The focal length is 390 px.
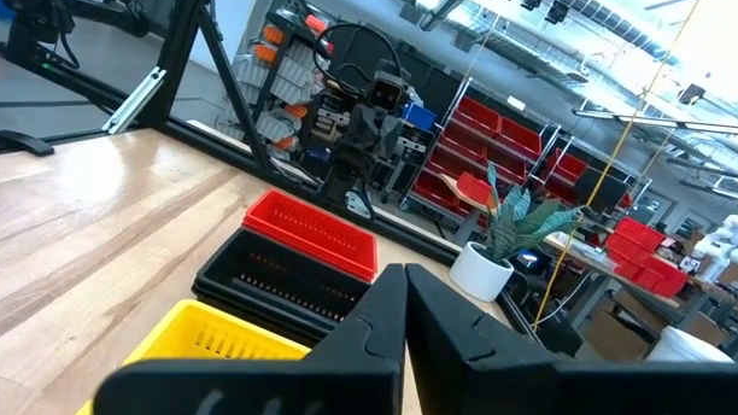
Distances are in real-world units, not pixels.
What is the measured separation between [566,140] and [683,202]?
1350mm

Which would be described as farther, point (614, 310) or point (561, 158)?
point (561, 158)

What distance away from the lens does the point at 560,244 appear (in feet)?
8.43

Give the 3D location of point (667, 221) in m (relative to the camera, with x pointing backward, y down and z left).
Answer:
(-4.145, 0.149, -3.175)

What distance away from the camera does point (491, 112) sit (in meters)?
4.09

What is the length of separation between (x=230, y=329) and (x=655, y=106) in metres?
4.92

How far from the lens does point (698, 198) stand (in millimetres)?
4097

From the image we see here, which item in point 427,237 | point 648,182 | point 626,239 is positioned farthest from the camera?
point 648,182

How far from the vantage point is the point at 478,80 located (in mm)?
4276

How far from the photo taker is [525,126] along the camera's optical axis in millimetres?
4291

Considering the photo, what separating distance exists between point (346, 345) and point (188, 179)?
58.2 centimetres

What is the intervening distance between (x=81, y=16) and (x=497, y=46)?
4.17 meters

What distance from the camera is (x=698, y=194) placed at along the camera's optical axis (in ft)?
13.44

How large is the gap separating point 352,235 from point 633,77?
4538 millimetres

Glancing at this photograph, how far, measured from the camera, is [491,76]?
4.27 meters

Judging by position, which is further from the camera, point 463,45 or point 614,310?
point 463,45

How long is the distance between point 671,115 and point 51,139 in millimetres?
4956

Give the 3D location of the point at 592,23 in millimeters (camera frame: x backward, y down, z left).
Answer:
(-3682, -1730, -2104)

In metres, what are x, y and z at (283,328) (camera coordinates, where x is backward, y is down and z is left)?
(-0.288, 0.090, 0.063)

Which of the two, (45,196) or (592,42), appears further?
(592,42)

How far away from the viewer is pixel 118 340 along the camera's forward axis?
10.83 inches

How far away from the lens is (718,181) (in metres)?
4.07

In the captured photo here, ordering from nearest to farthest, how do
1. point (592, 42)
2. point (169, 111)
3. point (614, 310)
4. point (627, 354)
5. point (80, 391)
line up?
point (80, 391), point (169, 111), point (627, 354), point (614, 310), point (592, 42)
